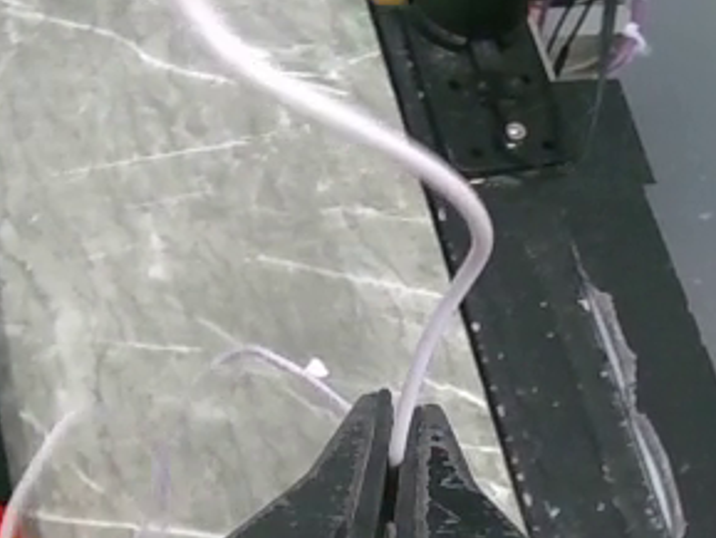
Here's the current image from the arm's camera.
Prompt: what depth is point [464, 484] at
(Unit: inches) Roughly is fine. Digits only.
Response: 4

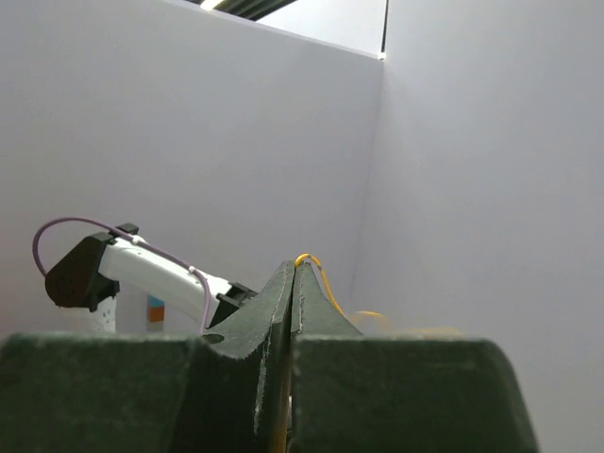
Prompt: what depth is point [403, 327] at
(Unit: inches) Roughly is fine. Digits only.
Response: 41

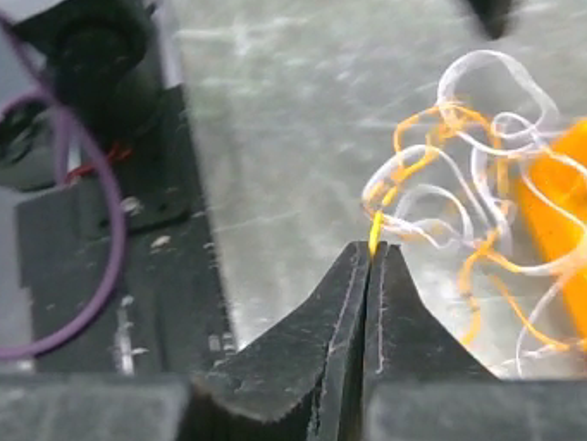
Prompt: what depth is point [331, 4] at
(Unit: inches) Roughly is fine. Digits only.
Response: 22

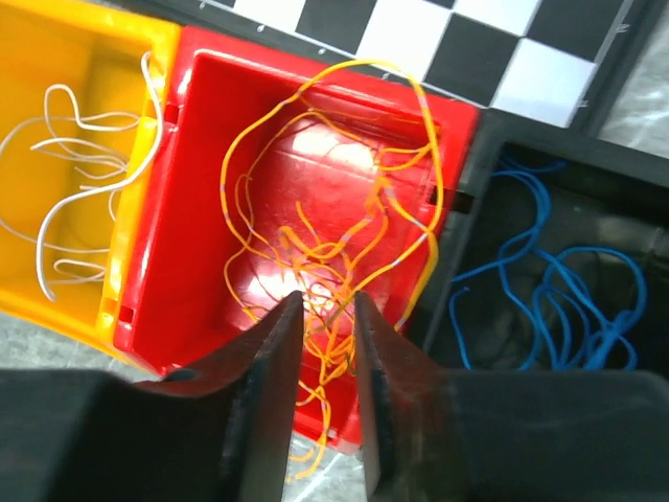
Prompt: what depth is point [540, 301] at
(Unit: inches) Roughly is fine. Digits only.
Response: 9

